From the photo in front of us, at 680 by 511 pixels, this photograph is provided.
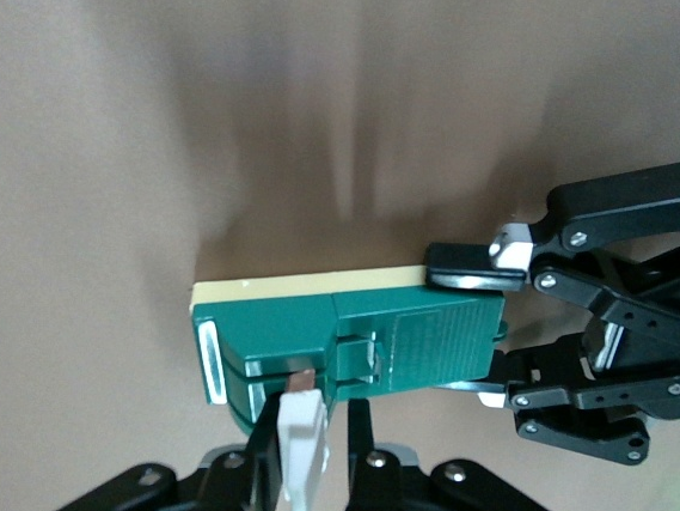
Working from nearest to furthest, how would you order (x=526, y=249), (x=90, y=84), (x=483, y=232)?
(x=90, y=84) < (x=526, y=249) < (x=483, y=232)

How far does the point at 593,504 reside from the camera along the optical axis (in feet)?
1.061

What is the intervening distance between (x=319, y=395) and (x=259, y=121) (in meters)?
0.093

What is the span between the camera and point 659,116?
0.181m

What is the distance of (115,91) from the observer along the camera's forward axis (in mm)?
147

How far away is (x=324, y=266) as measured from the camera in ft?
0.623

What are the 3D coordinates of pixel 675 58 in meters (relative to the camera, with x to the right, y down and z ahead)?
(0.125, -0.074, 0.170)

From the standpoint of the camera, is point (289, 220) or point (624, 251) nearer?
point (289, 220)

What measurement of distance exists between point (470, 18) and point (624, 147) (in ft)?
0.286

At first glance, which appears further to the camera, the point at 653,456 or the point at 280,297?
the point at 653,456

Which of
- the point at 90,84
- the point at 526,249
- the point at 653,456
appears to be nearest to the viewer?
the point at 90,84

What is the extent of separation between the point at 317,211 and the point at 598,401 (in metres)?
0.137

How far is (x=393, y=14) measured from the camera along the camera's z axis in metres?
0.148

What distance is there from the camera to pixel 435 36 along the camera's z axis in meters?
0.153

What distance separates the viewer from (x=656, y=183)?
15.1 centimetres

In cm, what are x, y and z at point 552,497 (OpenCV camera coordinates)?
(14.6, 16.6, 30.9)

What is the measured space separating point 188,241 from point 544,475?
26.9cm

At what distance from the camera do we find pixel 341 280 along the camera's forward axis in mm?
183

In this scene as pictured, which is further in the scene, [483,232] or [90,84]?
[483,232]

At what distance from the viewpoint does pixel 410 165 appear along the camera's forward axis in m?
0.174

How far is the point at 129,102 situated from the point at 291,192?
6.0 centimetres

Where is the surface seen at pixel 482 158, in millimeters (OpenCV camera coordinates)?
(55, -37, 177)
